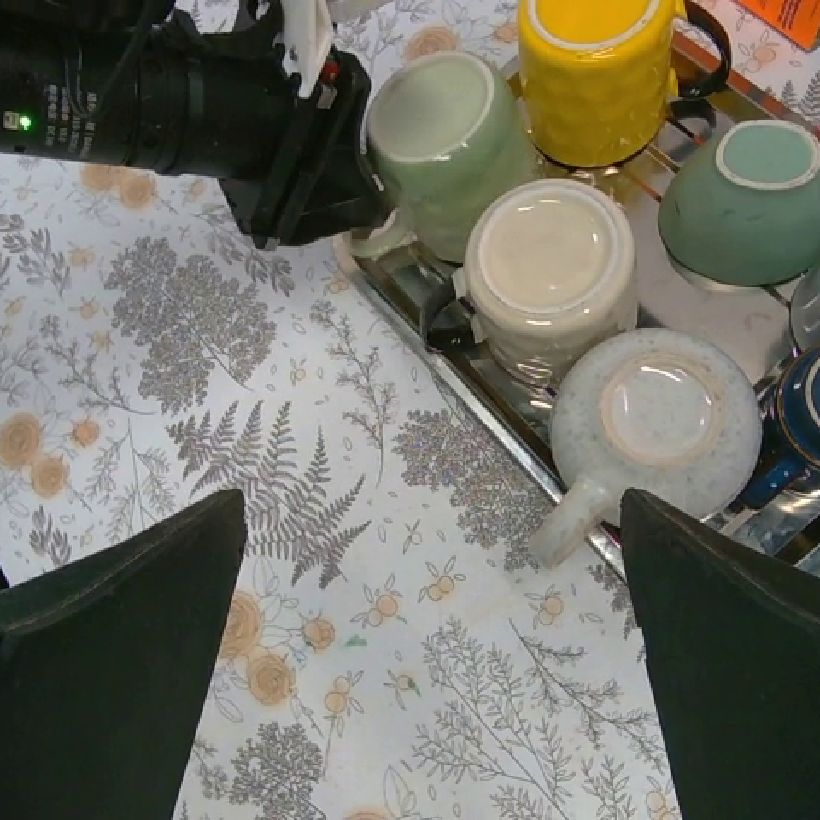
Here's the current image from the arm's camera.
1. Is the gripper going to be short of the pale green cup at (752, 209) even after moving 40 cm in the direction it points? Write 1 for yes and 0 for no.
0
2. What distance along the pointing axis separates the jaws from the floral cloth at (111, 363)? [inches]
9.9
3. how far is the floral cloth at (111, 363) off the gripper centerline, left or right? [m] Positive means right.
-0.229
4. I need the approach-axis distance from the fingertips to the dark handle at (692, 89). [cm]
33.7
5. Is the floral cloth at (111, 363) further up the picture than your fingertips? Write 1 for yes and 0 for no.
1
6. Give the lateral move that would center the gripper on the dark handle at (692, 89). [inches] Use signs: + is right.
6.2
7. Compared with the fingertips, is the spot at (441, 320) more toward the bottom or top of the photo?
top
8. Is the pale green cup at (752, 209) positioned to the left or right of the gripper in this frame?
right
